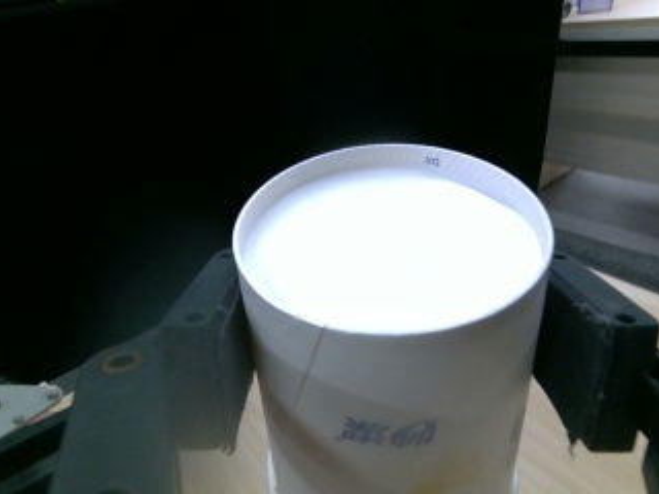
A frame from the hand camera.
<question>Camera distance of the point at <445, 455>?
1. 7.4 cm
2. 3.8 cm</question>
<answer>1. 7.4 cm</answer>
<question>How far are the white paper cup located at <390, 340> and the point at <320, 31> from each other?
1. 120.2 cm
2. 74.3 cm</question>
<answer>2. 74.3 cm</answer>
<question>Report the depth value at the point at <353, 58>.
1. 76.2 cm
2. 47.7 cm</question>
<answer>1. 76.2 cm</answer>
<question>Relative to the white paper cup located at <390, 340>, how far back does the point at <579, 186> sit?
1. 188.3 cm
2. 95.8 cm
3. 24.8 cm
4. 48.7 cm</question>
<answer>1. 188.3 cm</answer>
<question>What's the camera depth reading for the point at <412, 167>?
1. 6.7 cm
2. 21.6 cm
3. 14.6 cm
4. 9.9 cm</question>
<answer>4. 9.9 cm</answer>
<question>Camera-to-point at <320, 31> range?
1. 154.3 cm
2. 15.2 cm
3. 71.3 cm
4. 32.9 cm</question>
<answer>3. 71.3 cm</answer>
<question>What distance is the point at <581, 36> from the camera at?
1. 68.9 cm
2. 132.1 cm</question>
<answer>2. 132.1 cm</answer>
